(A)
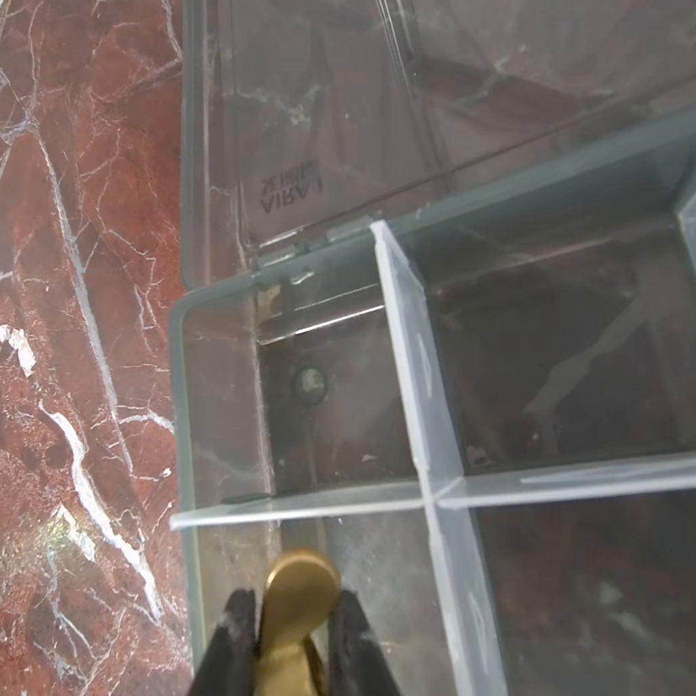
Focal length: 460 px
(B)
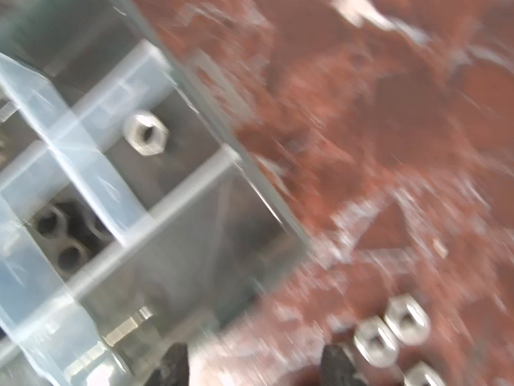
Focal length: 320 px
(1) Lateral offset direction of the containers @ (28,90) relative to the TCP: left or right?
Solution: left
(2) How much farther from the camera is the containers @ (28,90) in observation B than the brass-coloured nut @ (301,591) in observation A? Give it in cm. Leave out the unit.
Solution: 9.3
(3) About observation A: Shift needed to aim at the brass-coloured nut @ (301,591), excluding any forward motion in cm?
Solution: 0.4 to the right, 1.2 up
